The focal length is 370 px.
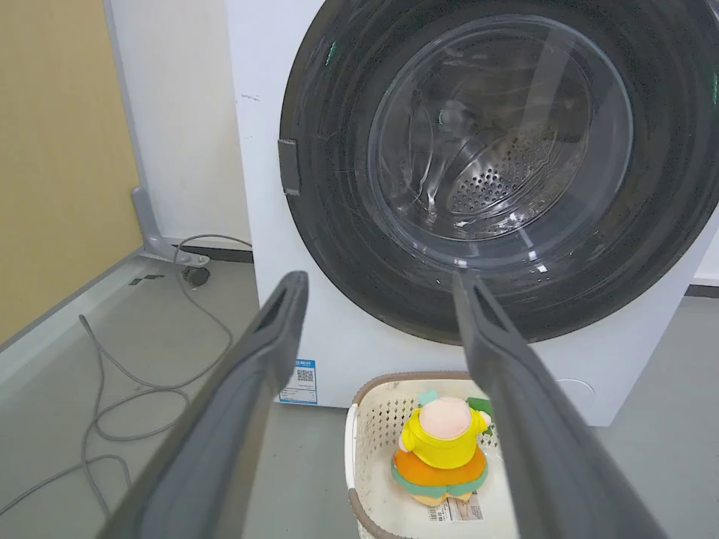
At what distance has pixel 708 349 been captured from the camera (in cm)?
80.1

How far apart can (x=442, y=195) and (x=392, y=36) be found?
205 millimetres

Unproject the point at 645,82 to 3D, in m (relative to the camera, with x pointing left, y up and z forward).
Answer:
(-0.294, 0.193, 0.340)

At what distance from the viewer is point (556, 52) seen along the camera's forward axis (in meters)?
0.364

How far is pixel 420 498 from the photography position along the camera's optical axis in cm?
52.9

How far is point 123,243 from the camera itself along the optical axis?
1000 millimetres

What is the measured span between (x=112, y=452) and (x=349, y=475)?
44.7 centimetres

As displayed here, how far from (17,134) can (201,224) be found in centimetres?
46.4

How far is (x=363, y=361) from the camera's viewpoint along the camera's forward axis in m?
0.590

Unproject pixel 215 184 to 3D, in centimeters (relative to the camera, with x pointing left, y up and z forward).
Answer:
(39.7, 23.5, 103.8)

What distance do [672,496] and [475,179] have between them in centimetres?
59.2

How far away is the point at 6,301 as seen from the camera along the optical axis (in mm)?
724

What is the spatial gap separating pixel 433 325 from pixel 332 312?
0.150 meters

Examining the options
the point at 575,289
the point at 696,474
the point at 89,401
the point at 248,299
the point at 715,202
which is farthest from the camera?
the point at 248,299

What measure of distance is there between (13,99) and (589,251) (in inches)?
39.22

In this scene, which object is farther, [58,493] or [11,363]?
[11,363]

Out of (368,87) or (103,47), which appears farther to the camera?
(103,47)

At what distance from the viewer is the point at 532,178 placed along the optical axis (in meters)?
0.464

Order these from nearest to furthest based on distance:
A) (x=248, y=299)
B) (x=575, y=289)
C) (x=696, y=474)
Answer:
(x=575, y=289) → (x=696, y=474) → (x=248, y=299)

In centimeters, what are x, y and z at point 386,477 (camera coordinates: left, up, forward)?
(-4.1, -32.3, 56.9)

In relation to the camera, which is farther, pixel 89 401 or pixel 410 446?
pixel 89 401

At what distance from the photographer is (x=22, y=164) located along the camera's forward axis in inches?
28.04

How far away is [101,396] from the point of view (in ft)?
2.365
